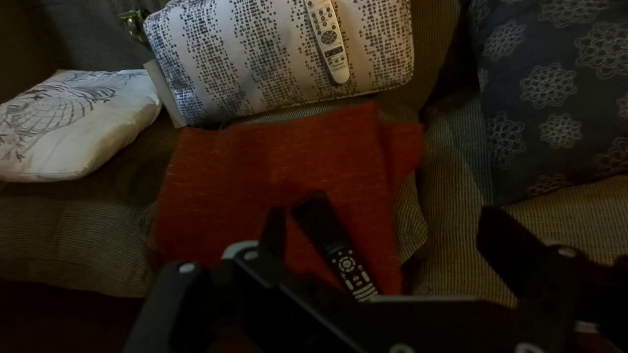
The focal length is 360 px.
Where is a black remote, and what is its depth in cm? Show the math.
Location: (324, 225)
Edge pixels: (321, 256), (351, 239)
Apparent size = √((351 − 321)² + (256 − 239)²) = 34 px
Physical size ≈ 5.4 cm
Distance = focal length × physical size ÷ apparent size = 360 × 5.4 ÷ 34 = 57.2 cm
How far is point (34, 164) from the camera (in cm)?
70.5
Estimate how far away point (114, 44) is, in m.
0.95
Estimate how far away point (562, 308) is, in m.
0.08
